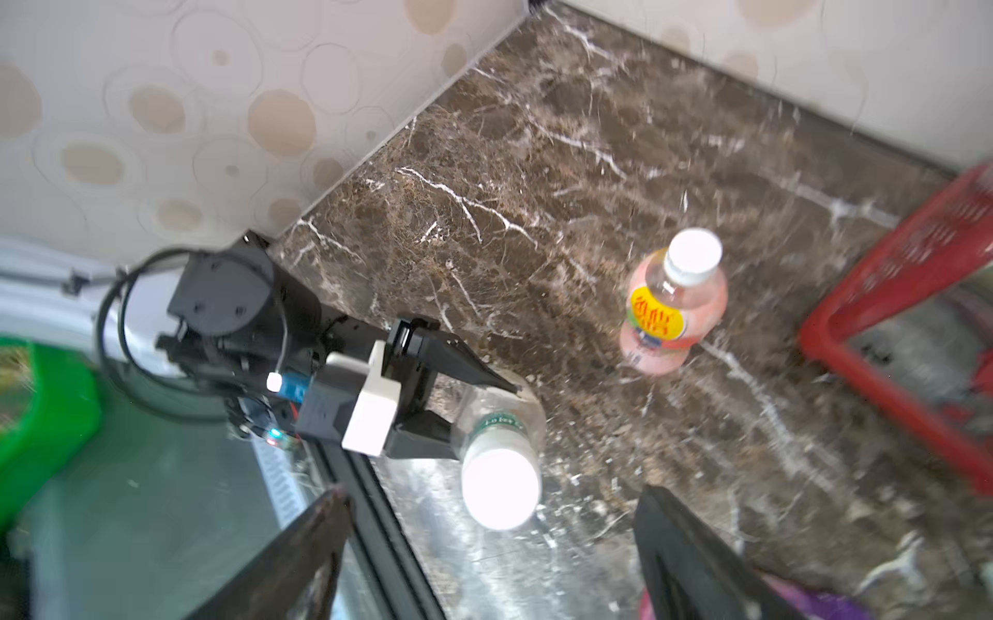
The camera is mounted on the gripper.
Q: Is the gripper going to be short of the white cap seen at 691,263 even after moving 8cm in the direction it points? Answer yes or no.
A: Yes.
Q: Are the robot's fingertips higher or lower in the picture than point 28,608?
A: Higher.
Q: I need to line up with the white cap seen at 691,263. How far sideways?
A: 12.1cm to the right.
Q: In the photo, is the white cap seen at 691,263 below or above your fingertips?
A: Above.
